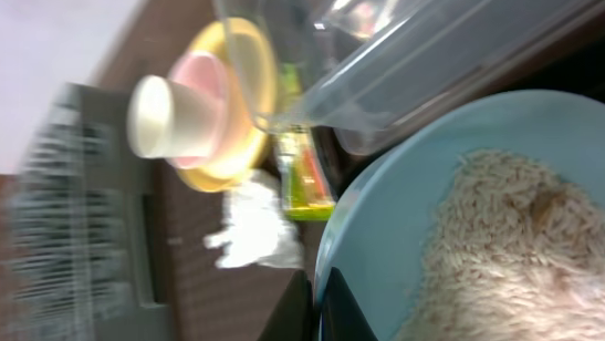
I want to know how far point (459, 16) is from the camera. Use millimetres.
160 millimetres
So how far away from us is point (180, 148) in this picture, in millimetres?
328 millimetres
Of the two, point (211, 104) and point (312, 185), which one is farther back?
point (211, 104)
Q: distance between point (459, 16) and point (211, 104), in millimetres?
239 millimetres
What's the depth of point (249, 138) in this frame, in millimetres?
338 millimetres
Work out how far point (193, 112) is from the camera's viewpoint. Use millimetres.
319 millimetres
